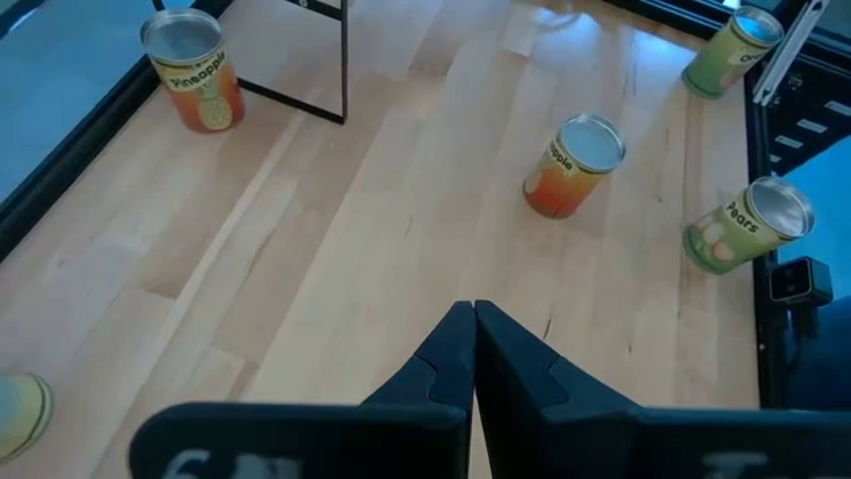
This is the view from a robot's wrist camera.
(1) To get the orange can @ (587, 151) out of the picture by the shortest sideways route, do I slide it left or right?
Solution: Right.
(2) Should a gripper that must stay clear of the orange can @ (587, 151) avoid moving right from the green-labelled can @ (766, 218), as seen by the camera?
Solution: No.
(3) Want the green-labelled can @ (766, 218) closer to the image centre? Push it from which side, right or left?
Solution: Right.
